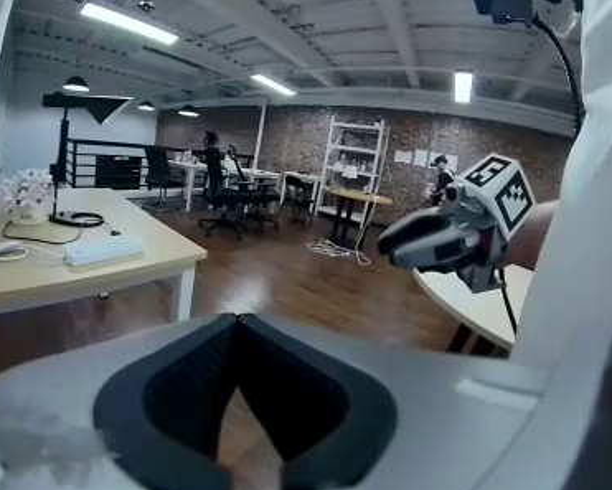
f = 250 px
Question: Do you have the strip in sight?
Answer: yep

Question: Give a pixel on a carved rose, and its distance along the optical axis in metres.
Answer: I can't answer that: there isn't a carved rose in the photo.

